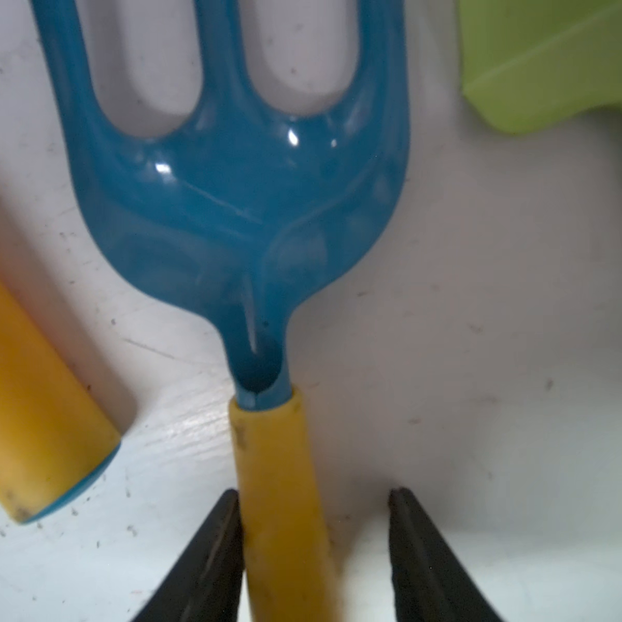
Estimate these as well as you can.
Please estimate the fingertips' distance from the yellow handle at column 288, row 555. A rough figure will do.
17 mm
